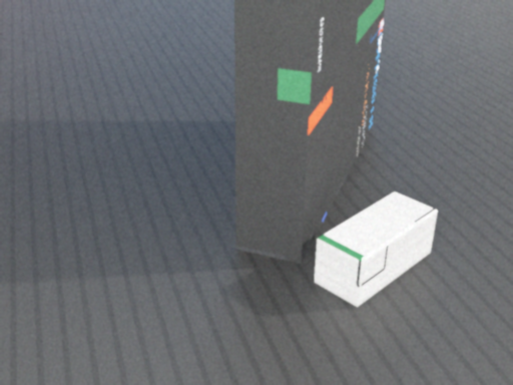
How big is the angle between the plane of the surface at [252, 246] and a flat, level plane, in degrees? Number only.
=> 90
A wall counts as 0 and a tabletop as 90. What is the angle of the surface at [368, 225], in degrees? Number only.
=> 90
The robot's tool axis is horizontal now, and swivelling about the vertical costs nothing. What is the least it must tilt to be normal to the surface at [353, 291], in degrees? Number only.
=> 0
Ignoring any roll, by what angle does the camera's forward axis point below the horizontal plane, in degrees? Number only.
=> 30
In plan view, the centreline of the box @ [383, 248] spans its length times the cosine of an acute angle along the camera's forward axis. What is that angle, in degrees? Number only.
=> 45
